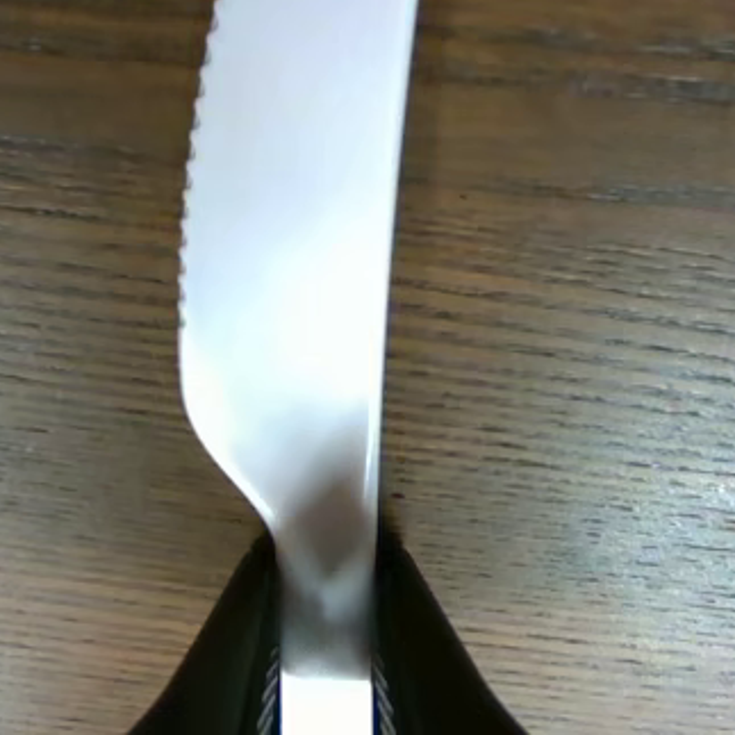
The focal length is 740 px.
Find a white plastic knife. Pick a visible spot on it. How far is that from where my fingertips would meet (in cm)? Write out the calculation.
Where the fingertips would meet: at (326, 588), depth ≈ 9.5 cm
White plastic knife: at (310, 44), depth ≈ 6.9 cm
Forward = object depth - fingertip depth = 6.9 - 9.5 = -2.6 cm
Right of the fingertips ≈ -0.1 cm
Down from the fingertips ≈ -6.0 cm
Total distance = sqrt(forward^2 + right^2 + down^2) = sqrt((-2.6)^2 + (-0.1)^2 + (-6.0)^2) = 6.5 cm
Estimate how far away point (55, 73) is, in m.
0.071
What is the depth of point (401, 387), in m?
0.084
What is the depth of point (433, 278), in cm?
7.9
